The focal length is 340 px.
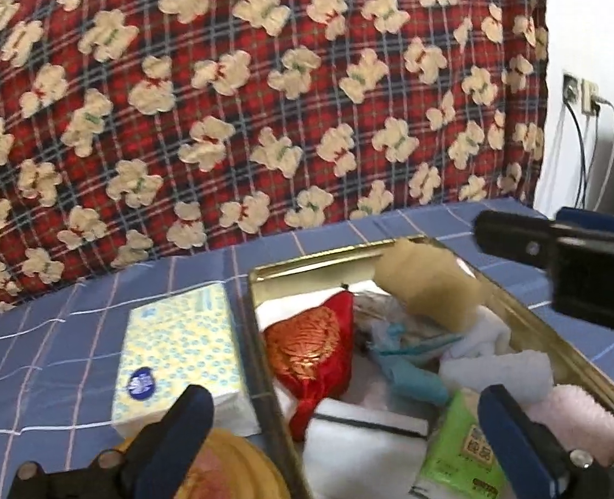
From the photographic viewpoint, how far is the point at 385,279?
0.23 m

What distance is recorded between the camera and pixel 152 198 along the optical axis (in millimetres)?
425

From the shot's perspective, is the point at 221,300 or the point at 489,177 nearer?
the point at 221,300

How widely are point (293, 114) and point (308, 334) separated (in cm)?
32.9

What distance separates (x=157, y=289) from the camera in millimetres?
398

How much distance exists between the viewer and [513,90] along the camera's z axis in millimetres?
493

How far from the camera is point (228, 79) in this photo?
38.7 cm

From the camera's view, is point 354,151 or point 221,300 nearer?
point 221,300

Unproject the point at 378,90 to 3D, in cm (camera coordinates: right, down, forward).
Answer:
(10.0, -24.2, 45.8)

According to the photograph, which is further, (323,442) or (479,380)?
(479,380)

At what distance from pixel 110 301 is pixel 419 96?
0.53 m

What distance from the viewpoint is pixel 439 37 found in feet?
1.40

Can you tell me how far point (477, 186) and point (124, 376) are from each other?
624mm

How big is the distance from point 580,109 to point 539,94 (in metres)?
0.23

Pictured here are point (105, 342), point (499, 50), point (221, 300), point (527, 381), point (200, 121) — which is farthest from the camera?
point (499, 50)

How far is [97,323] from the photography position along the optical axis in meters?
0.34

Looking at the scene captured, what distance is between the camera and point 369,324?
0.808 feet

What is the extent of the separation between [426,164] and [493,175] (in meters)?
0.17

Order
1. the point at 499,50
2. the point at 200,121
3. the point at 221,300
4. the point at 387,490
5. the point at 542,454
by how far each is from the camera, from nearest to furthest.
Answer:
the point at 542,454 < the point at 387,490 < the point at 221,300 < the point at 200,121 < the point at 499,50

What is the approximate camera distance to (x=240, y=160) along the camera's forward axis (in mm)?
447

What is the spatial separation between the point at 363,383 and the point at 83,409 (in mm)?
253

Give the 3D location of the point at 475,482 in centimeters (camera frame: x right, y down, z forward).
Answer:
(8.3, 11.5, 12.2)

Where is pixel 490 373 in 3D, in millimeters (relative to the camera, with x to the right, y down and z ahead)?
(117, 78, 181)
